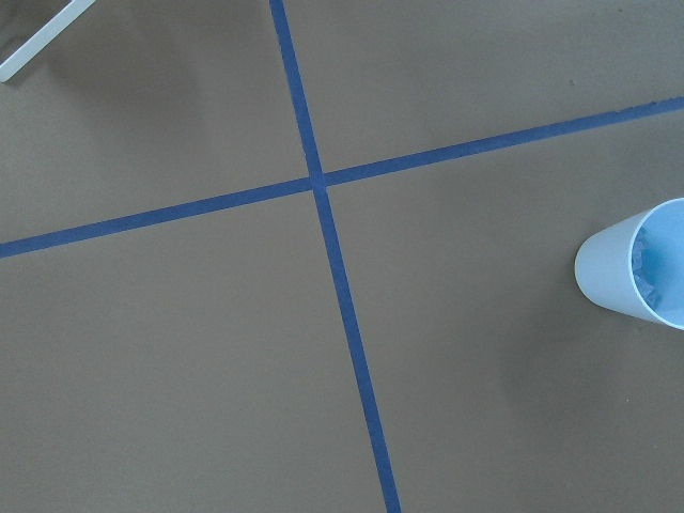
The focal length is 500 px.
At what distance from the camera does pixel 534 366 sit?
14.24 inches

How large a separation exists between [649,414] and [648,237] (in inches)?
5.15

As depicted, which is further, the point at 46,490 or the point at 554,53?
the point at 554,53

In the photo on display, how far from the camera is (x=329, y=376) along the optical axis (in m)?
0.353

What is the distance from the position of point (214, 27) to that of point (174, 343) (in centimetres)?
23.0

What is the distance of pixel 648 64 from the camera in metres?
0.379

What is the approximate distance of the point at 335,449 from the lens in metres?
0.351

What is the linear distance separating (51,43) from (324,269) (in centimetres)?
25.5

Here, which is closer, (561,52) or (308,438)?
(308,438)

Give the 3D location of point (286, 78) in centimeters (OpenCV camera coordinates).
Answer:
(-4.1, -13.2, 36.3)

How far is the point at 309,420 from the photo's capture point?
35.1 cm

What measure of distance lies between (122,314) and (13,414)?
0.100m

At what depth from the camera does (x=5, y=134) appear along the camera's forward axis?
0.350 m

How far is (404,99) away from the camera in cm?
36.7

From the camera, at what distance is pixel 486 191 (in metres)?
0.367

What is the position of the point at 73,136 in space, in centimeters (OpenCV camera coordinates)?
(-19.1, -8.8, 35.3)

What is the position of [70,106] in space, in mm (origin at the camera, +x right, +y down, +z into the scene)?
(-194, -109, 354)

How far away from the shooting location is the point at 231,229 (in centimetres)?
35.5

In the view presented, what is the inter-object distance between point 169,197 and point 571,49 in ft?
1.047

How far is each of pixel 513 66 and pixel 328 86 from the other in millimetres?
140
